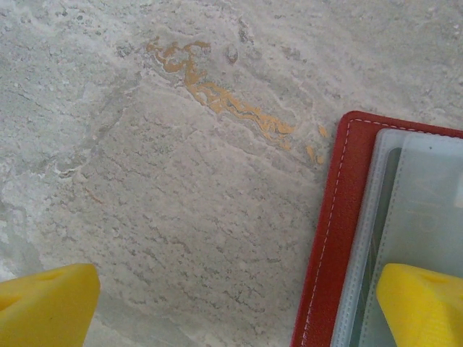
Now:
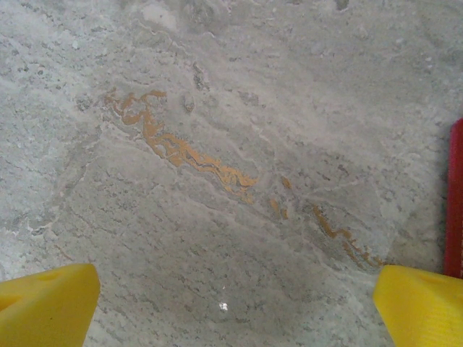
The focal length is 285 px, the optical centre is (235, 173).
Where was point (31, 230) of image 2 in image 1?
[58, 173]
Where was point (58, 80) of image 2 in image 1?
[99, 26]
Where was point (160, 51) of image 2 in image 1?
[206, 5]
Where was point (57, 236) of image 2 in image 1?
[87, 179]
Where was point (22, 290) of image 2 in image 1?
on the gripper
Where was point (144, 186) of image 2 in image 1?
[182, 131]
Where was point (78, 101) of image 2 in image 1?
[118, 47]
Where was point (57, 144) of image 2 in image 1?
[93, 89]
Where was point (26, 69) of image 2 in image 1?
[64, 13]
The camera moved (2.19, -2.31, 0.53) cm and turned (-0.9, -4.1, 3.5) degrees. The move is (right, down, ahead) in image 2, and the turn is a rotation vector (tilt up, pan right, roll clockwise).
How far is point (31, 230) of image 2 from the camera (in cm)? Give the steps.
Same point in image 1: (58, 173)
Lens distortion: small
With the camera's turn undone = (58, 173) rotated by (0.9, 4.1, -3.5) degrees = (85, 178)
Shift in x = 85 - 31 = 54 px
Pixels from centre = 85 - 235 = -150 px
Depth = (focal length * move right - pixels from centre * move ahead) / shift = (285 * 2.19 - (-150) * 0.53) / 54 = (624.15 - (-79.5)) / 54 = 703.65 / 54 = 13.0 cm
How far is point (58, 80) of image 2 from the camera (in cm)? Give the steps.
Same point in image 1: (99, 26)
Lens distortion: small
With the camera's turn undone = (99, 26) rotated by (0.9, 4.1, -3.5) degrees = (114, 33)
Shift in x = 114 - 58 = 56 px
Pixels from centre = 114 - 235 = -121 px
Depth = (focal length * move right - pixels from centre * move ahead) / shift = (285 * 2.19 - (-121) * 0.53) / 56 = (624.15 - (-64.13)) / 56 = 688.28 / 56 = 12.3 cm
